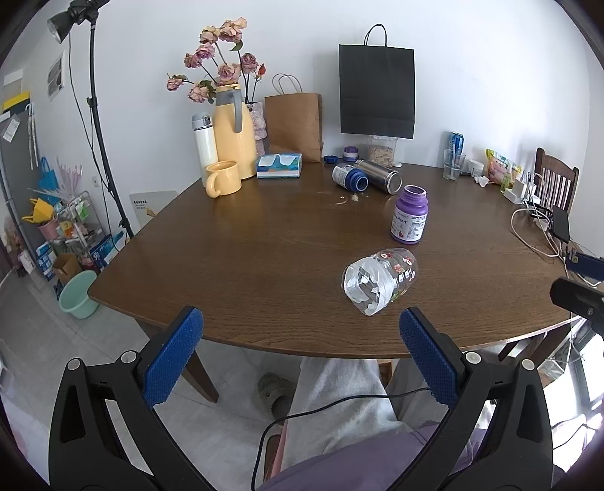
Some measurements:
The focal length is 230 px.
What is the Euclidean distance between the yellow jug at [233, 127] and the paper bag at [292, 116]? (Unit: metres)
0.260 m
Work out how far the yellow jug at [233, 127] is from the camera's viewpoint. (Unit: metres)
0.597 m
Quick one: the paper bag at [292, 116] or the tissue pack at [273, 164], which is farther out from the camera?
the paper bag
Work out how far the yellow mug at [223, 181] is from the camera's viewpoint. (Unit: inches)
23.1 in
